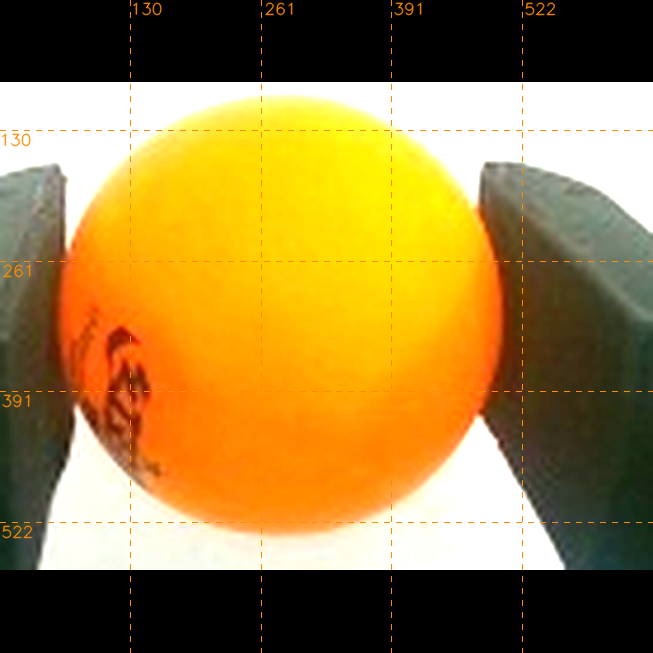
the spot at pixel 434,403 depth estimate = 3 inches.
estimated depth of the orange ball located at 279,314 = 3 inches.
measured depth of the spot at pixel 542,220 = 4 inches.
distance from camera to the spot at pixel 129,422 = 3 inches.
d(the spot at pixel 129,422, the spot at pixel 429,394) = 1 inch.
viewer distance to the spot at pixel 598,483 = 3 inches.
